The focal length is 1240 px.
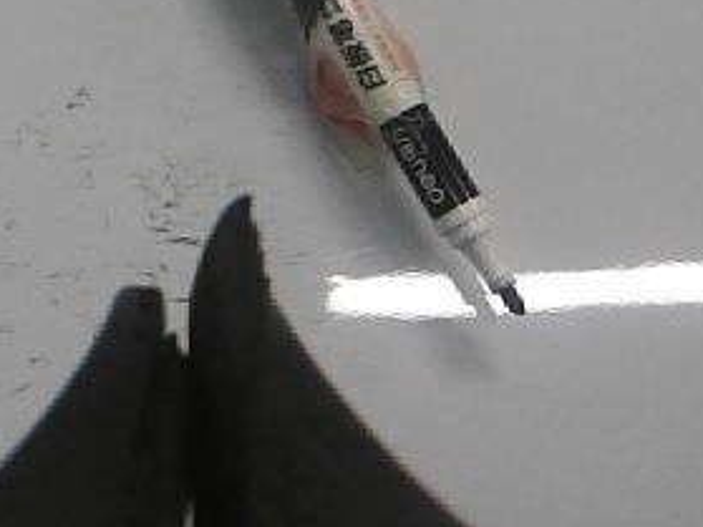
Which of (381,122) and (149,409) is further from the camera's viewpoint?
(381,122)

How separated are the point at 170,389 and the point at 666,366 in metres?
0.270

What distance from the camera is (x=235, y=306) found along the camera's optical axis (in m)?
0.110

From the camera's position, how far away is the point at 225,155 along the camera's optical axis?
343 millimetres

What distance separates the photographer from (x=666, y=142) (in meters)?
0.354

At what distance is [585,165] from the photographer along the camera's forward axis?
352 millimetres

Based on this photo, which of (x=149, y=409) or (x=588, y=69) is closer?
(x=149, y=409)

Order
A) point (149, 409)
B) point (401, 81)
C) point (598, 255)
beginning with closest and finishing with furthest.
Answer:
point (149, 409), point (401, 81), point (598, 255)

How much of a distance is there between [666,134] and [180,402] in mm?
278

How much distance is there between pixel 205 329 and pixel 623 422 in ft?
0.833

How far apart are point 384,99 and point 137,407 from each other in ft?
0.790

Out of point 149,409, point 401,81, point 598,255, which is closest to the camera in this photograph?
point 149,409

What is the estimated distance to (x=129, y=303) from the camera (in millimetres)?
110

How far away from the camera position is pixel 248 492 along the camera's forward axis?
81 millimetres

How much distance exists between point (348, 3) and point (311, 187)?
53 mm

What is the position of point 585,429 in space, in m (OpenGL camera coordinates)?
(0.060, -0.042, -0.344)

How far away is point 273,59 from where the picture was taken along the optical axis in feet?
1.137

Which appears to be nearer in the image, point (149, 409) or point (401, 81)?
point (149, 409)

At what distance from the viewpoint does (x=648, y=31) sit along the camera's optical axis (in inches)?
14.04

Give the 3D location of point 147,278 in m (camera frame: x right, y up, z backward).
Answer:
(-0.055, -0.005, -0.338)

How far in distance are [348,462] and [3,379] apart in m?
0.265

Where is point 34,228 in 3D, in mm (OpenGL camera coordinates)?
(-87, 9, -336)

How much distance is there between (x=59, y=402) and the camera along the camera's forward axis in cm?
8.9
